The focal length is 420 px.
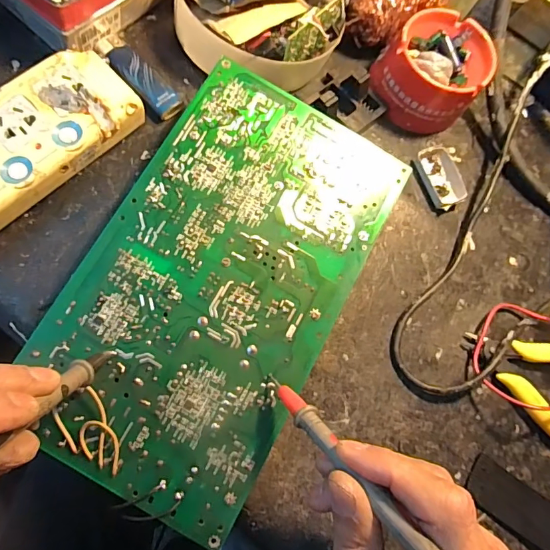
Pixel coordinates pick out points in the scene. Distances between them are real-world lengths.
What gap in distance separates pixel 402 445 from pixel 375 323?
3.35 inches

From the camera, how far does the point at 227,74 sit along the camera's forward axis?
296 millimetres

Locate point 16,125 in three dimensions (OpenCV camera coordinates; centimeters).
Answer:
(-17.1, -9.9, 26.1)

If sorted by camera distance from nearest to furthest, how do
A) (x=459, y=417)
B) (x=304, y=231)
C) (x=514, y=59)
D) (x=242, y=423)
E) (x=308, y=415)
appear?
(x=308, y=415) → (x=242, y=423) → (x=304, y=231) → (x=459, y=417) → (x=514, y=59)

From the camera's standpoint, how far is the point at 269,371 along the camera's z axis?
262mm

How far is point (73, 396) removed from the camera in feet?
0.76

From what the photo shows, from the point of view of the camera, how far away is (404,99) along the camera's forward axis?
14.26 inches

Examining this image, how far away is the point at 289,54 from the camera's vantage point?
0.33 metres

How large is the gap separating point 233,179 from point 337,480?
188 mm

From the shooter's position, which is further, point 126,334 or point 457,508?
point 126,334

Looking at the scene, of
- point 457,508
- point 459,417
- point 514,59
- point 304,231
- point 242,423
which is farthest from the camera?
point 514,59

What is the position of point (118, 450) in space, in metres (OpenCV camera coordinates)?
(-0.089, 0.100, 0.230)

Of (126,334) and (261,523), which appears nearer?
(126,334)

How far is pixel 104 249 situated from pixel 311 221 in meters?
0.14

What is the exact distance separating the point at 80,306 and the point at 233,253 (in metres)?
0.10

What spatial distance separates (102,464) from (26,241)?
6.16 inches

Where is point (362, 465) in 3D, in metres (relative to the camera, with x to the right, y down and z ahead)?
(0.038, 0.085, 0.195)

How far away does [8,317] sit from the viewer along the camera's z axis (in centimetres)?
26.2

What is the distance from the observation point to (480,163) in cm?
39.5

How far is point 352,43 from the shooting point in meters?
0.40

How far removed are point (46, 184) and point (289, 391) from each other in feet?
0.68

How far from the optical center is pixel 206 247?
27.0 cm

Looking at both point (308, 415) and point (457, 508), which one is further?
point (308, 415)
